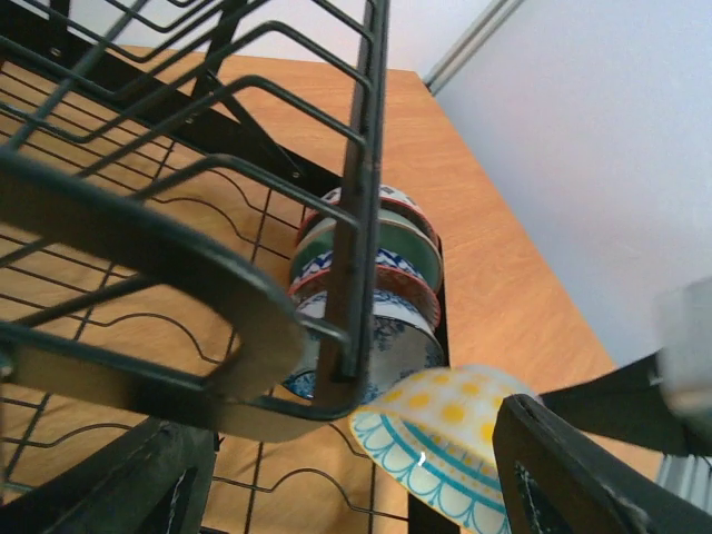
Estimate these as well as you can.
1. How much distance lies between point (300,124) and point (542,425), point to point?
A) 30.8 inches
B) 18.9 inches
B
2. How far away does point (638,393) sit from the point where this was shot?
A) 4.5 inches
B) 7.3 inches
B
3. Tell me how far into the scene point (300,124) sits, measured from the camera.
A) 19.9 inches
B) 28.1 inches
A
4. Which is the more faraway one, point (542,425) or point (515,156)?
A) point (542,425)
B) point (515,156)
B
5. i need the depth for point (468,140)
A) 30.5 inches
B) 116.7 inches
C) 59.6 inches
D) 15.6 inches
A
6. the depth at point (497,210)?
A) 108.9 inches
B) 53.7 inches
C) 220.9 inches
D) 26.4 inches
D
